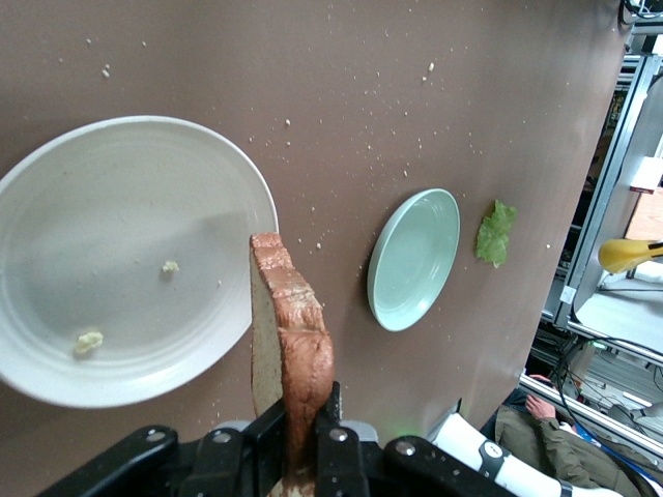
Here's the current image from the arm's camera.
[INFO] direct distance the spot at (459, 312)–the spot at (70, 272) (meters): 0.69
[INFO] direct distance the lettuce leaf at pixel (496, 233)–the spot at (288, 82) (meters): 0.57
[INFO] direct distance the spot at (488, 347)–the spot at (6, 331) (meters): 1.02
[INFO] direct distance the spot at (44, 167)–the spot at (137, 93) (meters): 0.07
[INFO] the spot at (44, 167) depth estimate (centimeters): 21
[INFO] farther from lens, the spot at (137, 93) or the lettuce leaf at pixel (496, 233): lettuce leaf at pixel (496, 233)
